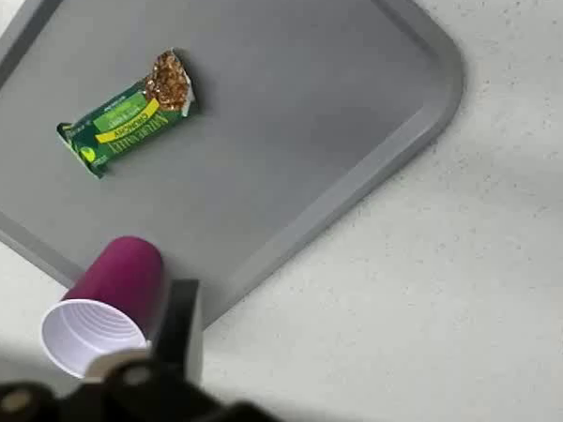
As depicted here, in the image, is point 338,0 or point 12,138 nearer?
point 338,0

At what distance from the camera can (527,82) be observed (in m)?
0.53

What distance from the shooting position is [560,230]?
589 mm

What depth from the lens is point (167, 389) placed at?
0.11m

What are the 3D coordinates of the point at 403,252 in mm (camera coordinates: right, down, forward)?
(109, 38, 620)

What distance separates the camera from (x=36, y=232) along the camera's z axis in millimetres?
661

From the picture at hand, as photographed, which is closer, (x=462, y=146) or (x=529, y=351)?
(x=462, y=146)

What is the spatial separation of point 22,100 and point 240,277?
0.820ft

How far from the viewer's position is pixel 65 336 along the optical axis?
601 millimetres

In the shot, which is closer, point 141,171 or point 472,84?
point 472,84

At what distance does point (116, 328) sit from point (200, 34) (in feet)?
0.89

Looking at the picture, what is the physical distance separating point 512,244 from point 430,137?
0.426 ft

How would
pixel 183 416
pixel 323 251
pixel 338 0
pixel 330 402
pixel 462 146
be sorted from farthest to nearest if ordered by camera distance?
pixel 330 402
pixel 323 251
pixel 462 146
pixel 338 0
pixel 183 416

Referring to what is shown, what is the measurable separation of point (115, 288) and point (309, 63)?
0.24m

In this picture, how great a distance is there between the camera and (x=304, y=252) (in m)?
0.63

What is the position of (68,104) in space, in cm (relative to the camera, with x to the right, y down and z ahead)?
(-18.1, -9.0, 58.2)

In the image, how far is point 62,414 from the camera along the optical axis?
0.11m

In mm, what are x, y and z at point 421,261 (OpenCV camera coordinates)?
(125, 45, 622)

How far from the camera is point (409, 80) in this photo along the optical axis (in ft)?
1.76

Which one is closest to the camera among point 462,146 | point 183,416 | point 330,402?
point 183,416

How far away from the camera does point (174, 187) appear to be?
612 mm

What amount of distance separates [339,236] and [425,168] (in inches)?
3.93

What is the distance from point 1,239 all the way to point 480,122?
1.487 feet
